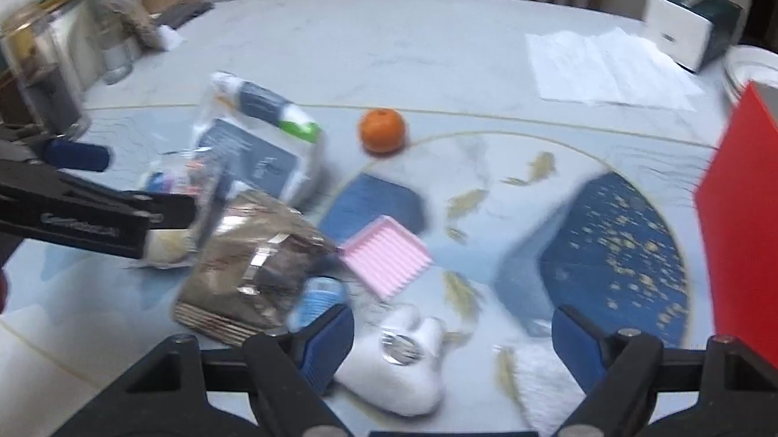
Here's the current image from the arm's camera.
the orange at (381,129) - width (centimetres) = 3.6
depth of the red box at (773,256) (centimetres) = 17.9
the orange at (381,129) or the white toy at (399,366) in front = white toy
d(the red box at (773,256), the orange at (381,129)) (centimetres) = 27.1
